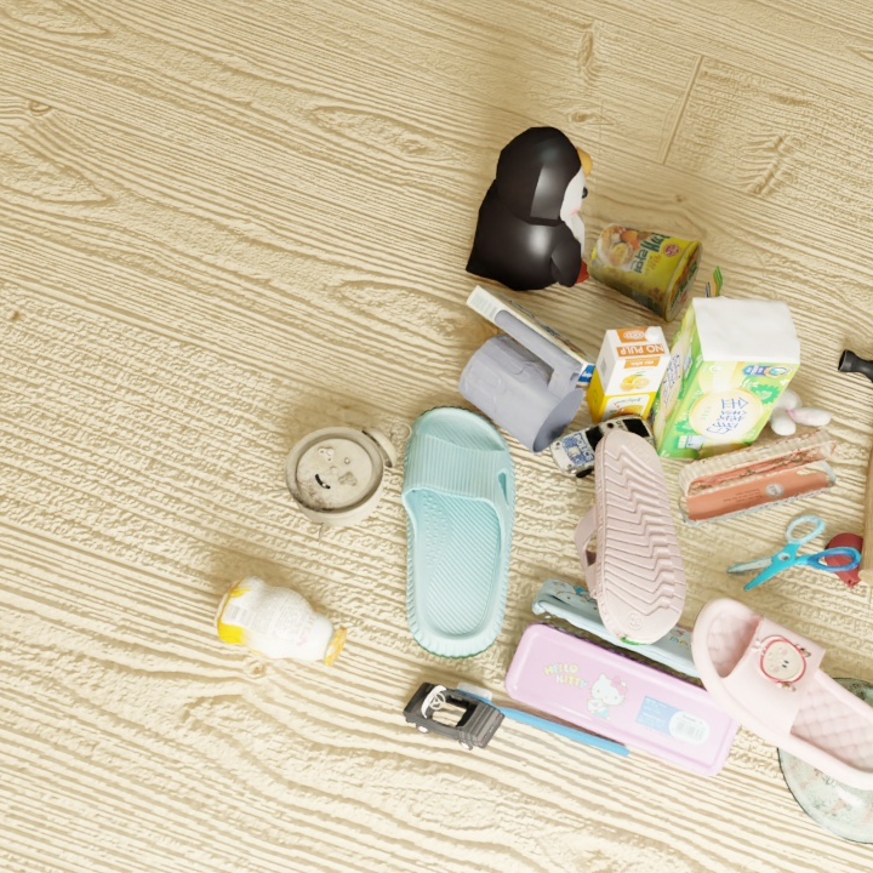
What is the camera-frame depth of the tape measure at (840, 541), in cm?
115.7
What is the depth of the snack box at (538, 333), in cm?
120.0
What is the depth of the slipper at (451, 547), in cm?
106.4
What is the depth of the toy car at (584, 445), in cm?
116.0
